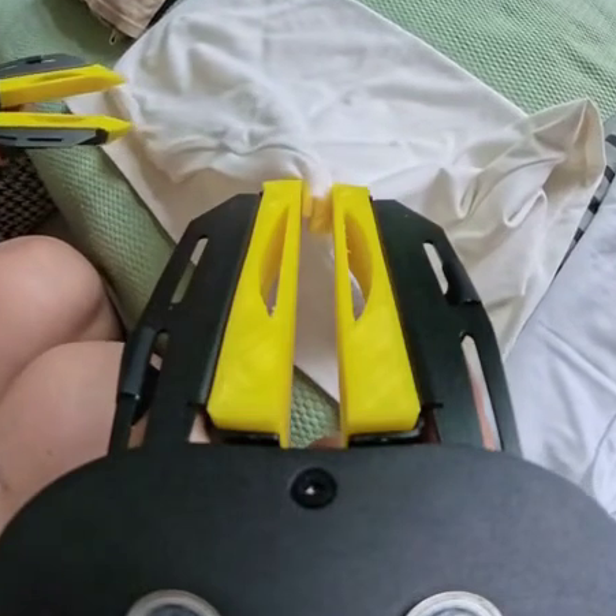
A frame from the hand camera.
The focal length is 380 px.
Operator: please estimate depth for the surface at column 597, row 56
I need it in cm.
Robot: 27.0 cm
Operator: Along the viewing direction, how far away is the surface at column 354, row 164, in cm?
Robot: 28.8 cm
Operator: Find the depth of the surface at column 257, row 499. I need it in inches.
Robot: 2.1 in
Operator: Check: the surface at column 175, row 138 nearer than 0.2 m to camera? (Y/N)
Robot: N
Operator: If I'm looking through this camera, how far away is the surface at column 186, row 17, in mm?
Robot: 313 mm
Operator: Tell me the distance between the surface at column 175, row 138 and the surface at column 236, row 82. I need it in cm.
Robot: 7.9 cm
